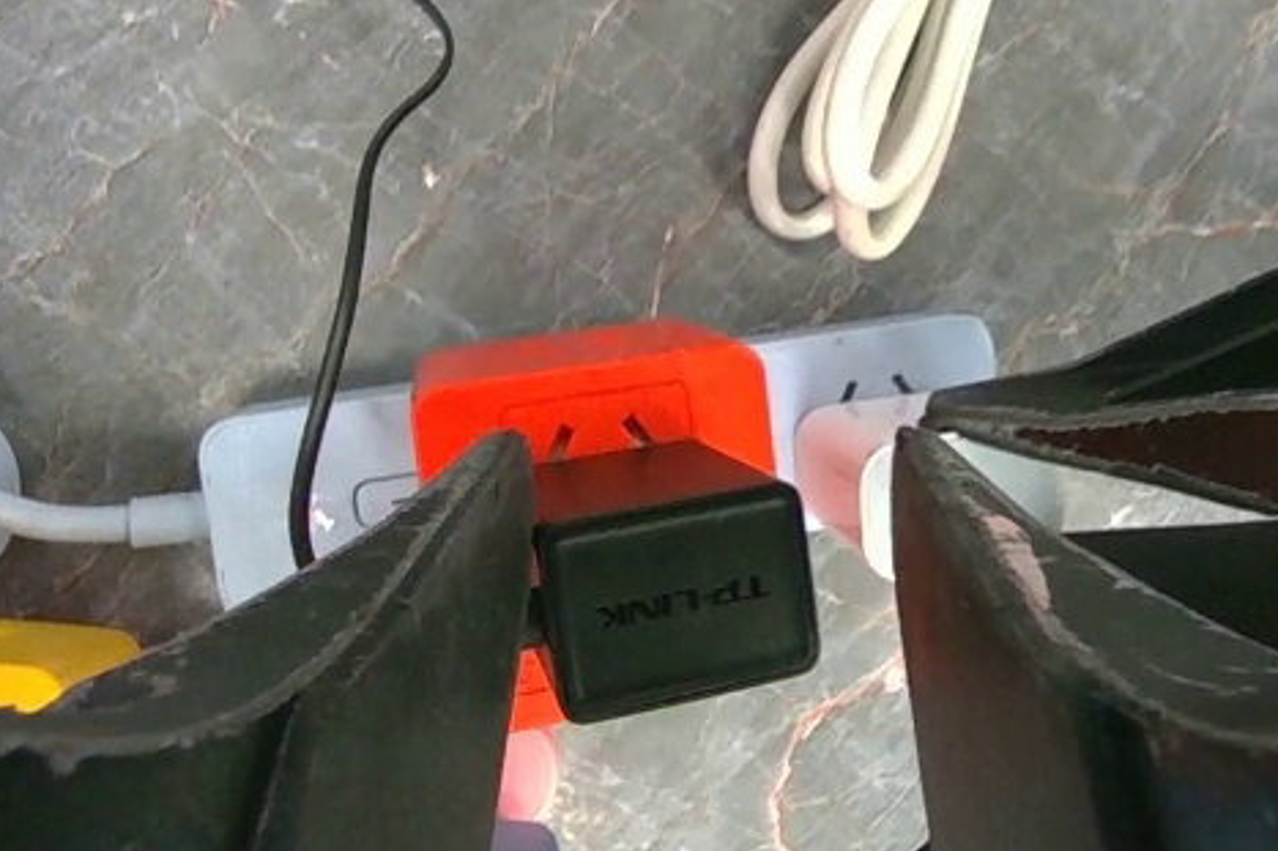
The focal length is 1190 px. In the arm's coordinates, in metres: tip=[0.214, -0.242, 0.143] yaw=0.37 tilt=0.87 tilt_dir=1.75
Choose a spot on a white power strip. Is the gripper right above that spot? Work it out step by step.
White power strip: pixel (830, 365)
Spot straight below the gripper: (650, 410)
Offset right in the picture ≈ 0.051 m
Offset up in the picture ≈ 0.002 m
Picture right, in the arm's axes = (cos(yaw), sin(yaw)) = (cos(0.37), sin(0.37)) = (0.932, 0.362)
Picture up, in the arm's axes = (-sin(yaw), cos(yaw)) = (-0.362, 0.932)
Move = offset right × picture right + offset up × picture up = 0.051 × (0.932, 0.362) + 0.002 × (-0.362, 0.932) = (0.047, 0.020) m
Target = tip + move = (0.214, -0.242) + (0.047, 0.020) = (0.261, -0.222) m
Distance to move = √(0.047² + 0.020²) = 0.051 m
Lined up (within 0.02 m)? 0.051 ≥ 0.02, so no
